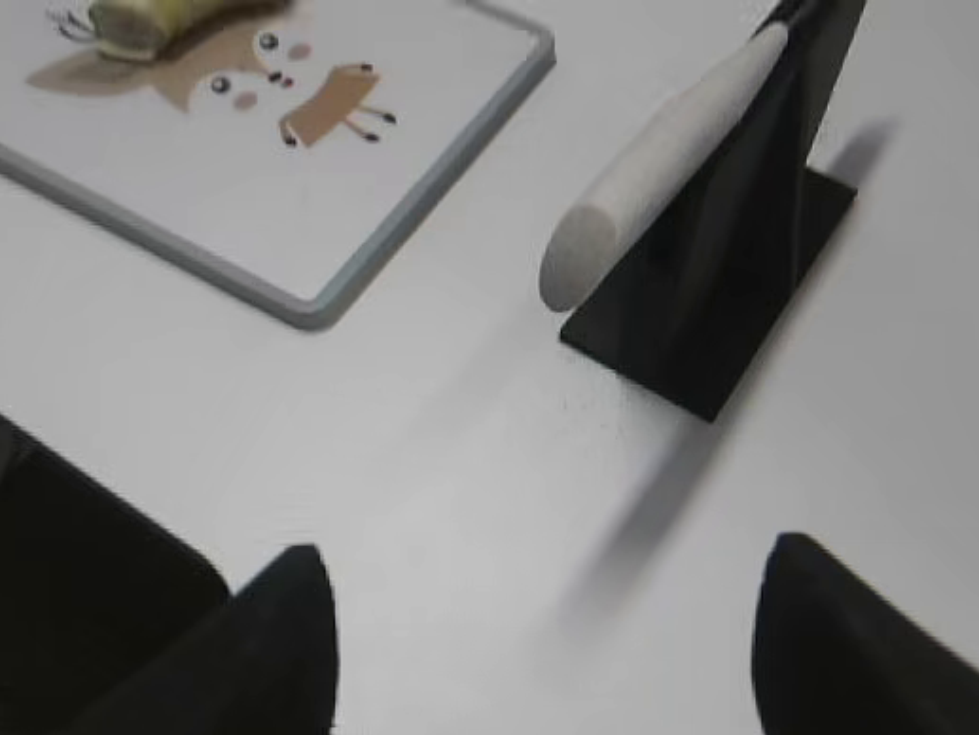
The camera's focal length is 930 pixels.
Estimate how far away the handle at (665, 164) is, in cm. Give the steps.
Real size ≈ 2.0 cm
Endpoints: (634, 138), (686, 183)
Apparent size = √((686 - 634)² + (183 - 138)²) = 69 px
Distance from the camera = focal length × real size / apparent size = 930 × 2.0 / 69 = 27.0 cm
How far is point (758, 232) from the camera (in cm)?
39.7
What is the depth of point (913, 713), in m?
0.079
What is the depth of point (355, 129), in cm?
45.7
